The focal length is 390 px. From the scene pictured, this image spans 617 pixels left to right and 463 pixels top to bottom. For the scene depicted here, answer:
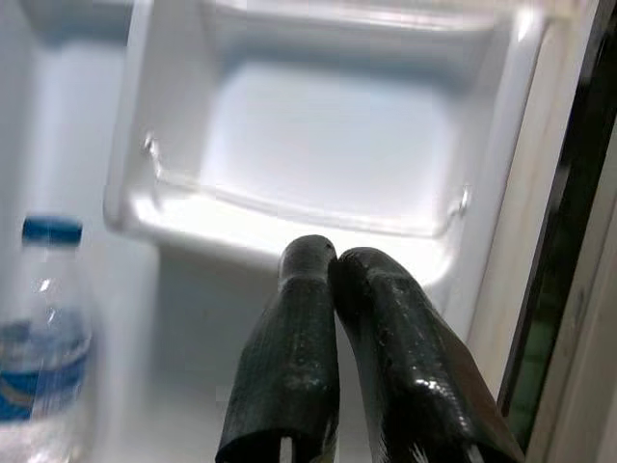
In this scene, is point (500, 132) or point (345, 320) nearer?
point (345, 320)

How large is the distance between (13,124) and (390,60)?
0.258 meters

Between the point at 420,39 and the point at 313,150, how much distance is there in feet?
0.293

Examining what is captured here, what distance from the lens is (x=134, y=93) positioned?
0.652 ft

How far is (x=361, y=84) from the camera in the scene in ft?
0.786

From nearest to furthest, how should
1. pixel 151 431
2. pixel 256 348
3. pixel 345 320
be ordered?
pixel 256 348
pixel 345 320
pixel 151 431

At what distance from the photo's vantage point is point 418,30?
22.4 centimetres

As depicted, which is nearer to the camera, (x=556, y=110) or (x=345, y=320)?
(x=345, y=320)

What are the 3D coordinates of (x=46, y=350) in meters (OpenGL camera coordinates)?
(-0.156, -0.072, -0.231)

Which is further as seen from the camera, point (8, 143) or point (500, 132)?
point (8, 143)

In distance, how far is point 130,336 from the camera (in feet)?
0.921

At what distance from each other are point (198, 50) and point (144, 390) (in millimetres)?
235

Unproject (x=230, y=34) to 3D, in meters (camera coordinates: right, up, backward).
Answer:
(-0.050, 0.125, -0.250)

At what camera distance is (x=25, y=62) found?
270mm

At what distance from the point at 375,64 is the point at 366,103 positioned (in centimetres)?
2.4

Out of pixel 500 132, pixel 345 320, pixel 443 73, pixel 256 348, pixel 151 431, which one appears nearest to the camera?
pixel 256 348

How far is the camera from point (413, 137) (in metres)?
0.235

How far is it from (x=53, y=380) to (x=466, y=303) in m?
0.242

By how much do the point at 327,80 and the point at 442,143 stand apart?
80 mm

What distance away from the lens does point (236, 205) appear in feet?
0.815

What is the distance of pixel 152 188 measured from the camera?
0.218 m

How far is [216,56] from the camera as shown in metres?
0.250

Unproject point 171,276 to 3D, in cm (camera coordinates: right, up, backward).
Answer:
(-9.6, -3.3, -27.2)
